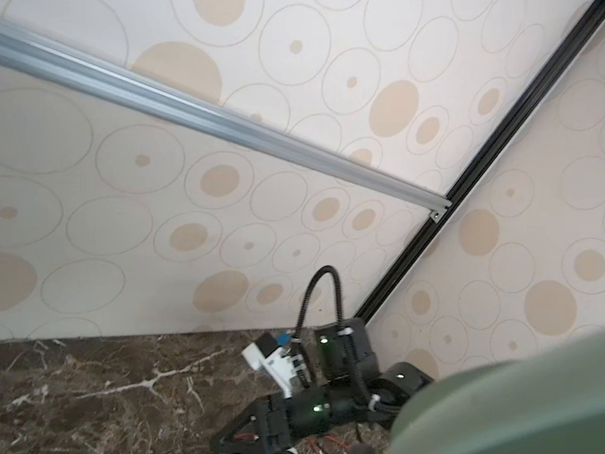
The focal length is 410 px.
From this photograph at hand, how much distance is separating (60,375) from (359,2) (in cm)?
66.1

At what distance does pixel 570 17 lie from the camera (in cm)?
75.1

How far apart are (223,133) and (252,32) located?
0.12m

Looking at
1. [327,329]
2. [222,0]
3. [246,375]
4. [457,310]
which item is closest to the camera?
[222,0]

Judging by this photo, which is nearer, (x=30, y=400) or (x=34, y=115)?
(x=34, y=115)

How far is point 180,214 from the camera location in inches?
27.12

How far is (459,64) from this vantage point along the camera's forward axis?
0.71m

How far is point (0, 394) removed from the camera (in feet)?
2.06

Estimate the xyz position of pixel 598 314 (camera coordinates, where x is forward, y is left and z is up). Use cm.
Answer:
(68.9, -56.6, -15.8)

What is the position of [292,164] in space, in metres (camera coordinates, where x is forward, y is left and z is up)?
(0.711, 0.010, 0.098)

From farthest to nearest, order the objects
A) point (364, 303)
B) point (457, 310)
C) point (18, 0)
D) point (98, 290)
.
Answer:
point (364, 303), point (457, 310), point (98, 290), point (18, 0)

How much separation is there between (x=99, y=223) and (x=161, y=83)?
0.22 metres

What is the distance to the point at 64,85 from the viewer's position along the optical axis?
0.51 meters

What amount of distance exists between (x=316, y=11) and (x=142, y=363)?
0.59m

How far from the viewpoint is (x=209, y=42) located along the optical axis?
0.53m

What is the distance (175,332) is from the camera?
84.1cm

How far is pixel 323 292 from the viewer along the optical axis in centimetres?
99.9

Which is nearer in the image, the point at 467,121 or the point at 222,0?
the point at 222,0

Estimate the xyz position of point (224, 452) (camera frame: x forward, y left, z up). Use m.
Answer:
(0.563, 0.094, -0.274)

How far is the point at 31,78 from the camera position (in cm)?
49.5

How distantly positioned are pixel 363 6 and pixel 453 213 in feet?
1.79

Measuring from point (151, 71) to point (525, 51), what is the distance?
68.1 centimetres

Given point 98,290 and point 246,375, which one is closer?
point 98,290
